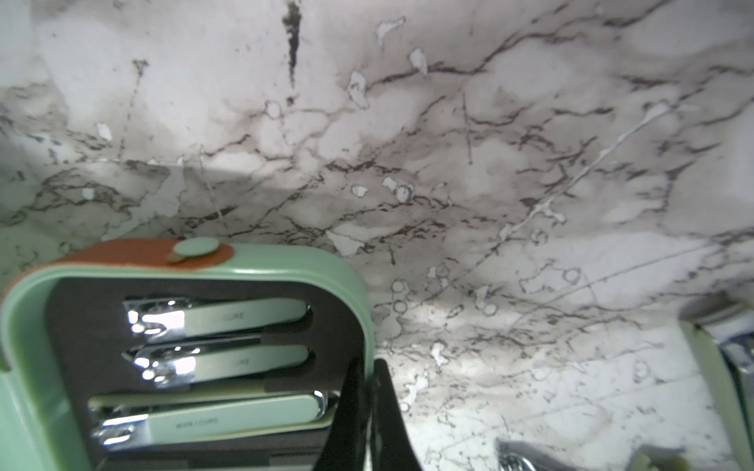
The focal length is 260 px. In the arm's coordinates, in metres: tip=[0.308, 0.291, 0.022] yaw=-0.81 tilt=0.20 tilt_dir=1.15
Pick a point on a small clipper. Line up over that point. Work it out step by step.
Small clipper: pixel (166, 319)
Where the gripper would land: (372, 351)
Gap right in the picture ~ -0.059 m
Gap up in the picture ~ 0.030 m
Picture right, in the arm's axes = (cos(yaw), sin(yaw)) = (cos(-0.81), sin(-0.81)) = (0.689, -0.724)
Picture up, in the arm's axes = (-sin(yaw), cos(yaw)) = (0.724, 0.689)
Move = gap right * picture right + gap up * picture up = -0.059 * (0.689, -0.724) + 0.030 * (0.724, 0.689) = (-0.019, 0.063) m
Goal = tip + move = (0.308, 0.291) + (-0.019, 0.063) = (0.289, 0.354) m
Length of the move = sqrt((-0.019)**2 + 0.063**2) = 0.066 m
Lined up to begin with (within 0.02 m)? 0.066 >= 0.02, so no
